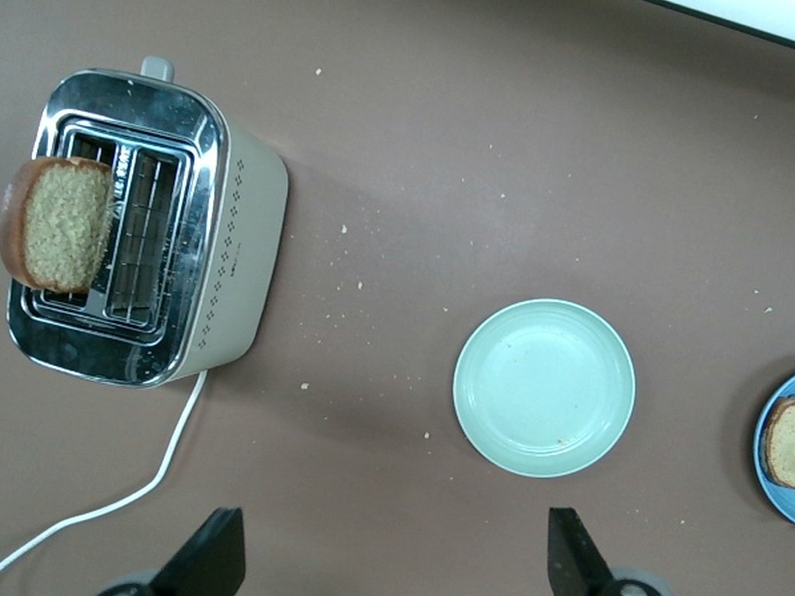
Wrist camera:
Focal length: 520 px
How far past the fingertips, in the pointing direction, is the slice at (55,214) in cm? Round it.
Answer: Ignoring sideways offset, the slice at (55,214) is ahead of the fingertips along the approach axis by 23 cm.
The slice at (55,214) is on the left or the right of the end effector?
Answer: The side of the gripper that the slice at (55,214) is on is the left.
